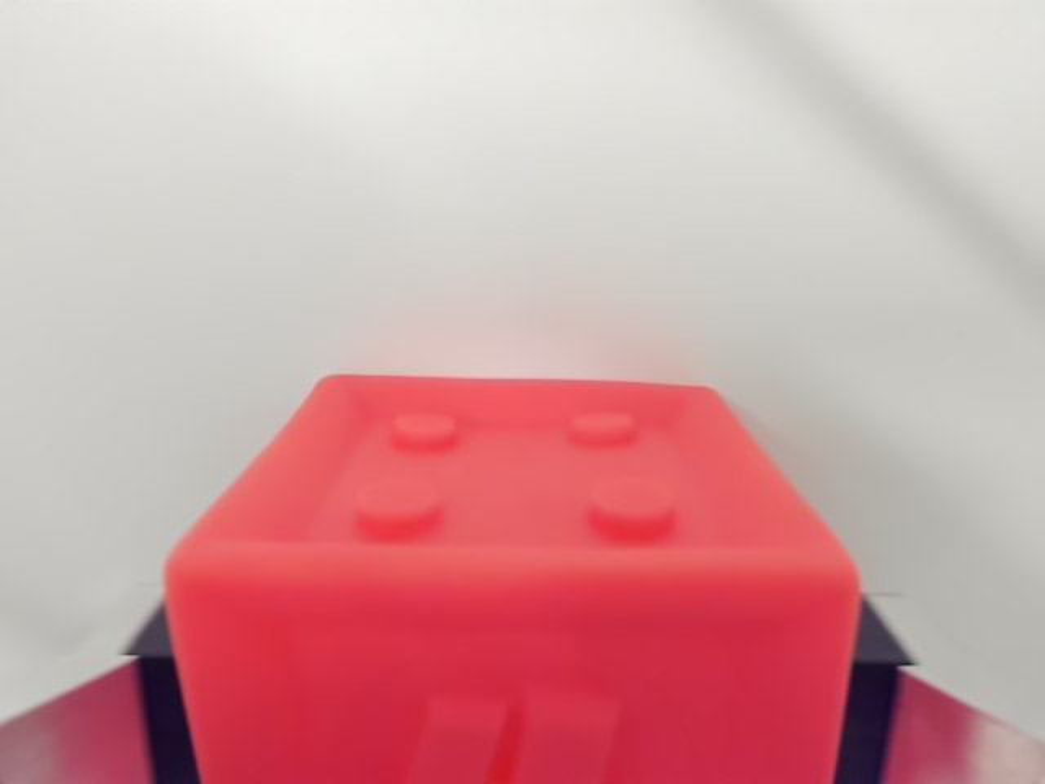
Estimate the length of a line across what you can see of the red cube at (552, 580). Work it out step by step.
Real span ≈ 6.1 cm
Edges: (167, 580), (856, 580)
Span in pixels = 856 - 167 = 689 px
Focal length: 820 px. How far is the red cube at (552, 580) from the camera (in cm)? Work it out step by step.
Distance = focal length * real span / span in pixels = 820 * 6.1 / 689 = 7.3 cm
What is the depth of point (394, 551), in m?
0.07
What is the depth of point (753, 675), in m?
0.08
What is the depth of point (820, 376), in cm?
10.9
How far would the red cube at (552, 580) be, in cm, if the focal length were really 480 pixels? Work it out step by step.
Distance = focal length * real span / span in pixels = 480 * 6.1 / 689 = 4.2 cm
